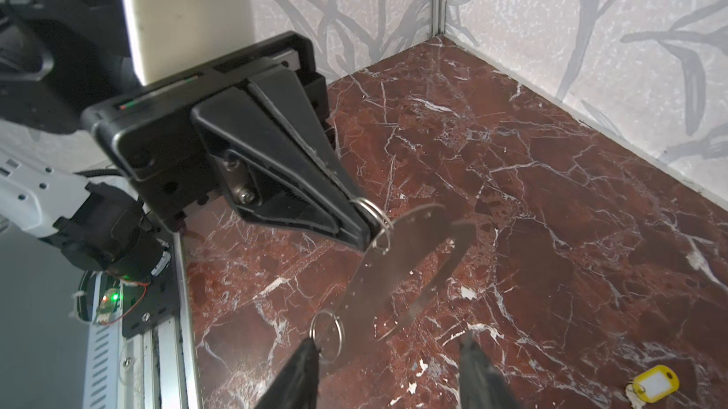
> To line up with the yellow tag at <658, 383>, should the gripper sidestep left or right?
Right.
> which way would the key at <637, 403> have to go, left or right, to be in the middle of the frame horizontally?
Left.
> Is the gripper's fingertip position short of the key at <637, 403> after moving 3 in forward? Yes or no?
Yes.
